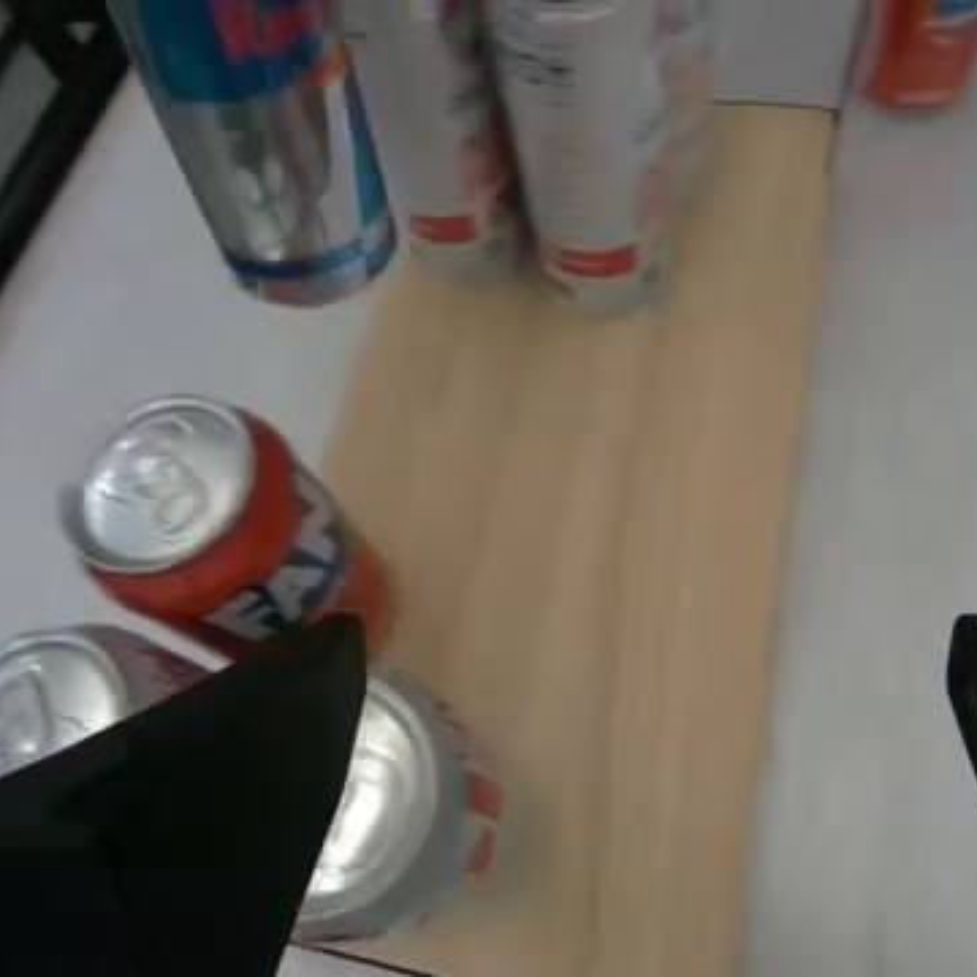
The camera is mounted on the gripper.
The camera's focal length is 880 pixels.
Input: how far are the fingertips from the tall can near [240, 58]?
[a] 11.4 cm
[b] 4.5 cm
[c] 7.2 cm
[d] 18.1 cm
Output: d
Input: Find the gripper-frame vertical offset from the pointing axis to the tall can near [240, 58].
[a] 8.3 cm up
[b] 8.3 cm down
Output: a
